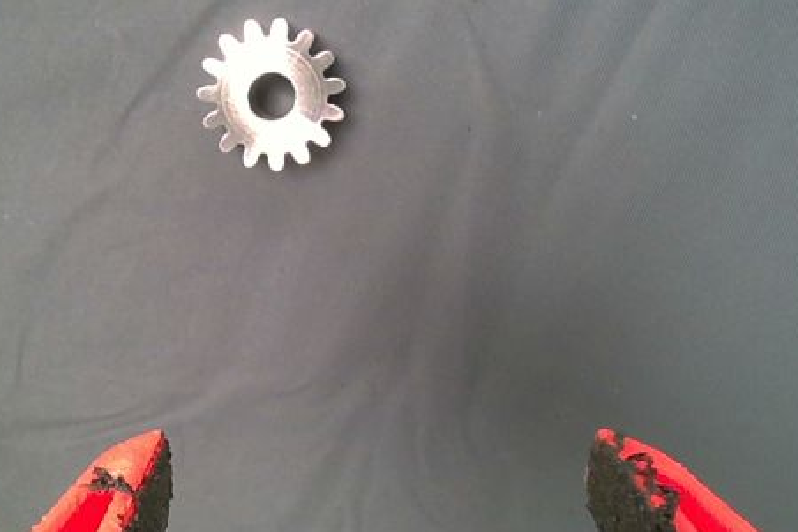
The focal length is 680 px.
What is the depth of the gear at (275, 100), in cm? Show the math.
Actual size ~ 4.8 cm
Edge pixels: (223, 37), (310, 142)
Size in pixels = sqrt((310 - 223)**2 + (142 - 37)**2) = 136 px
Distance from the camera = focal length * actual size / size in pixels = 680 * 4.8 / 136 = 24.0 cm
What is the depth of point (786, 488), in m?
0.294
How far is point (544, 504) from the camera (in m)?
0.303
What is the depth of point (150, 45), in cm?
24.8
